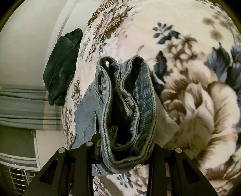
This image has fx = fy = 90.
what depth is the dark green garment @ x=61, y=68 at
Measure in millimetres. The depth is 690 mm.
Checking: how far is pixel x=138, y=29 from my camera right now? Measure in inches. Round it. Roughly 7 in.
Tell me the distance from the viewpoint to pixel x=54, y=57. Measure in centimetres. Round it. It's roughly 76 cm from the lens.
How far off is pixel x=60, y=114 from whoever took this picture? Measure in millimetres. Looks like 1368 mm.
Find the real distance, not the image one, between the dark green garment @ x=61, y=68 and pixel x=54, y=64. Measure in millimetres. Just about 208 mm.
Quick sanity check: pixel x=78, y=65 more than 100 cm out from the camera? nope
